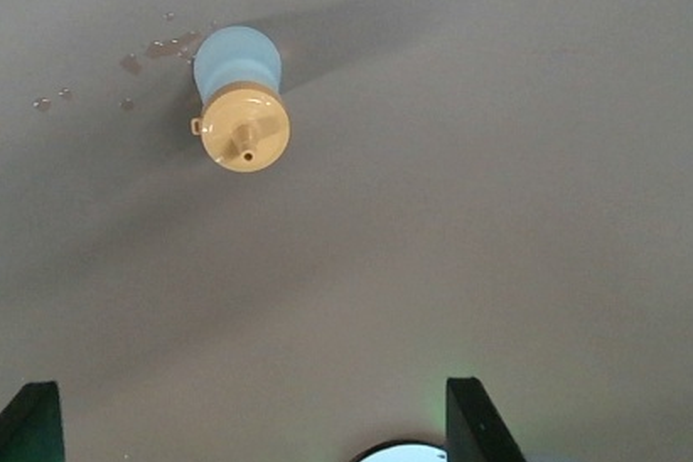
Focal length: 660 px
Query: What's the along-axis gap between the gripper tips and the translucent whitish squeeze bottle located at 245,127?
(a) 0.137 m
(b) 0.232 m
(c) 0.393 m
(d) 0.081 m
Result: b
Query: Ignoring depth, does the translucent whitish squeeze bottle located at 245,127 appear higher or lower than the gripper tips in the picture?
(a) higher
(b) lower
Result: a
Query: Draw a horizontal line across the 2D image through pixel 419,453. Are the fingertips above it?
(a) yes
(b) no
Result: a
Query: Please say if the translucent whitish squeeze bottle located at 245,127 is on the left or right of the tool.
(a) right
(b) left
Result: b
